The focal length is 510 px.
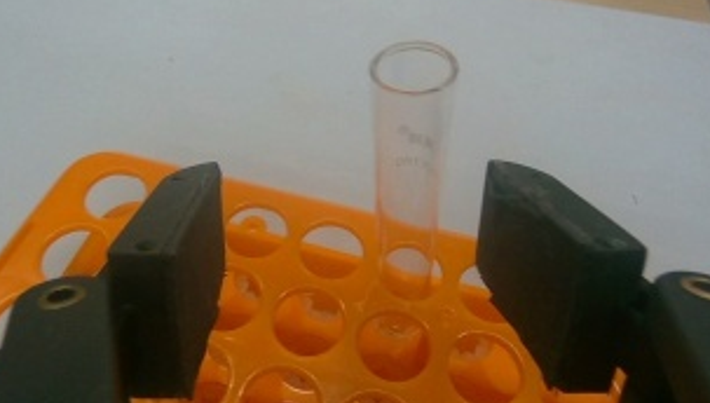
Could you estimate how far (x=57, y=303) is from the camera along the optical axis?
0.222 ft

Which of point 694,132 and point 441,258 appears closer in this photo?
point 441,258

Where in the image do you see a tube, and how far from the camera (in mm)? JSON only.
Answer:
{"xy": [411, 146], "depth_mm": 96}

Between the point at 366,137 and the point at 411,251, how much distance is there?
118mm

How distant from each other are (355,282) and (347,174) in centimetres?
9.3

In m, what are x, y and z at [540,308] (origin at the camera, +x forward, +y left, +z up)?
(0.084, -0.030, -0.017)

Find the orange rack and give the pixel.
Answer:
(101, 190)

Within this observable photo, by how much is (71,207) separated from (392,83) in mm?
106

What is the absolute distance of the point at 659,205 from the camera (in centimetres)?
22.9

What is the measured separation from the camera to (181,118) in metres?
0.237

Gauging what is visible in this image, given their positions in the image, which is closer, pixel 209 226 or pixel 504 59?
pixel 209 226

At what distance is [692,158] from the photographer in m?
0.249

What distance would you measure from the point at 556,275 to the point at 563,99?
212 mm

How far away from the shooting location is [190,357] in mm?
78

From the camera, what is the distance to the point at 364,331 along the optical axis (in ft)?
0.427

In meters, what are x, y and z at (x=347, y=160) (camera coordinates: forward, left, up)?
(0.229, 0.004, 0.018)

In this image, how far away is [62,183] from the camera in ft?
0.486

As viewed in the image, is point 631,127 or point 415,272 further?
point 631,127

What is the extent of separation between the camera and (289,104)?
0.248m
